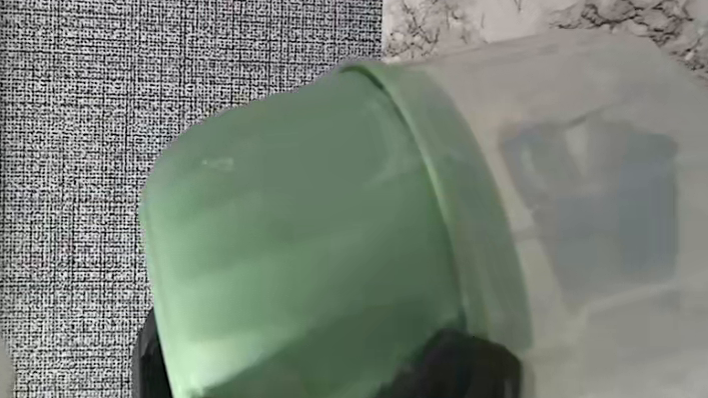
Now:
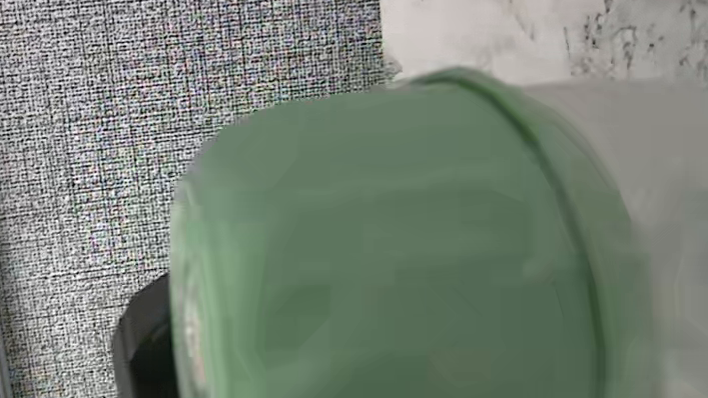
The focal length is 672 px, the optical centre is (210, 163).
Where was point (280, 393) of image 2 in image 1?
moved
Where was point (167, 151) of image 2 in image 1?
hidden
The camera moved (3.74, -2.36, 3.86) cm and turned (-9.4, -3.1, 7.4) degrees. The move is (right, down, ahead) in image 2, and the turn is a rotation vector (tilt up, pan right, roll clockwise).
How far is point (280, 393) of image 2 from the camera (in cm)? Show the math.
In image 1: it moved, so can't triangulate
Estimated depth ≈ 9.0 cm
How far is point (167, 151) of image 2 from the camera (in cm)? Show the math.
In image 1: hidden, so can't triangulate
Estimated depth ≈ 64.4 cm
